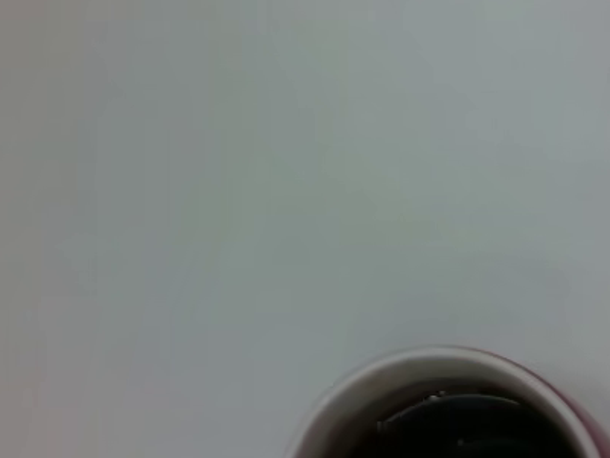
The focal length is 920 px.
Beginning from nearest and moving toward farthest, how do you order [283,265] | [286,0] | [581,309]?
1. [581,309]
2. [283,265]
3. [286,0]

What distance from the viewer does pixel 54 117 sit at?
408 millimetres

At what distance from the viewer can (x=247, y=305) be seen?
0.34 metres

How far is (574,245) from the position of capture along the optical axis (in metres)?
0.31

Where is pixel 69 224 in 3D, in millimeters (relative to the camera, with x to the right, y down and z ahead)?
(-98, -2, 382)

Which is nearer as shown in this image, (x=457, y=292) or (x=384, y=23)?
(x=457, y=292)

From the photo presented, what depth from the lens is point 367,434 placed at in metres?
0.28

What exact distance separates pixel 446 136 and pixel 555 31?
55 mm

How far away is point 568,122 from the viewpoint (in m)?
0.33

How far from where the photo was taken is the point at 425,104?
1.145ft

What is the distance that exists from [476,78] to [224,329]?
0.431ft

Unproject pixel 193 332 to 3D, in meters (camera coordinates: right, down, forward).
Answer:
(-0.041, 0.039, 0.344)

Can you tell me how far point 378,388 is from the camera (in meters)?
0.25

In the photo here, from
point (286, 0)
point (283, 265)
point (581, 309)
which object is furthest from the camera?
point (286, 0)

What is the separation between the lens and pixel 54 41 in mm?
425

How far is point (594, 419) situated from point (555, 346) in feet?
0.08

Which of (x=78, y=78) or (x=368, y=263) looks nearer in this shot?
(x=368, y=263)

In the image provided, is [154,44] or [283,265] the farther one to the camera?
[154,44]

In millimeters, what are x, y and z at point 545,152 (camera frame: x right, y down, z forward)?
(83, -26, 327)

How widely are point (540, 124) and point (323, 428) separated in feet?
0.48

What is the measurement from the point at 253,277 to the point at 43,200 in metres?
0.11

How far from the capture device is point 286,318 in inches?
13.15

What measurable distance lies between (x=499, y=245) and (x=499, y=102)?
0.181 ft
